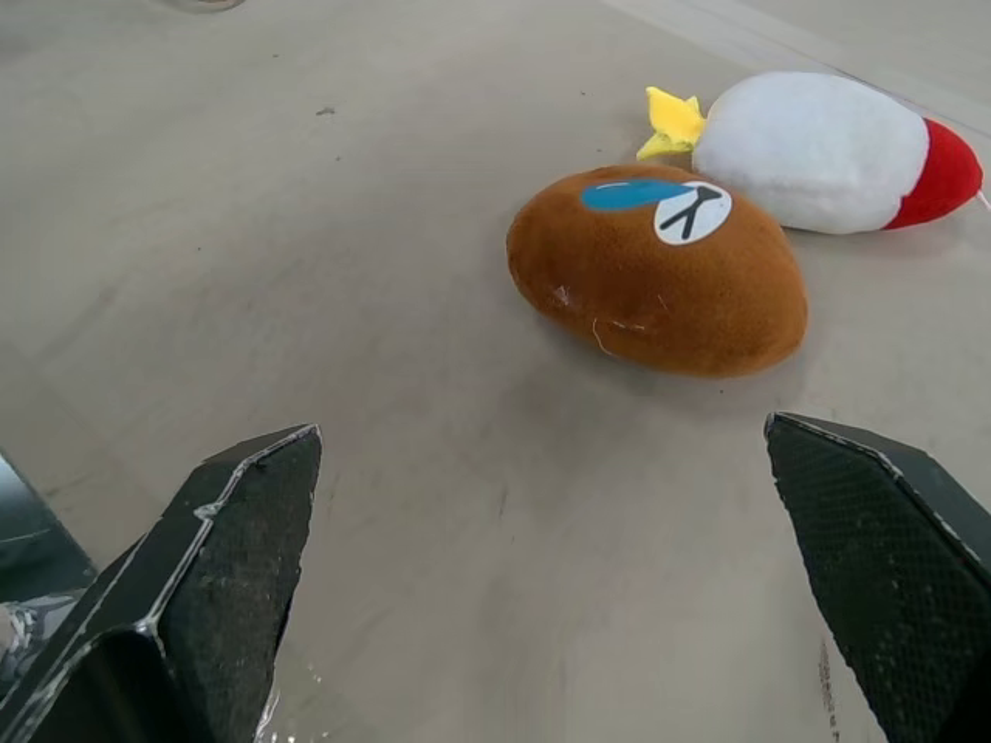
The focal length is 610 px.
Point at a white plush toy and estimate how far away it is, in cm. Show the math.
Location: (827, 154)
Edge pixels: (801, 228), (823, 75)
Apparent size = sqrt((823 - 801)^2 + (228 - 75)^2) = 155 px
Actual size ≈ 5.6 cm
Distance from the camera = focal length * actual size / apparent size = 610 * 5.6 / 155 = 22.0 cm
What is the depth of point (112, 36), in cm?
31.3
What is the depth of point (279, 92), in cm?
29.1
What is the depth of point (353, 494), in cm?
18.4
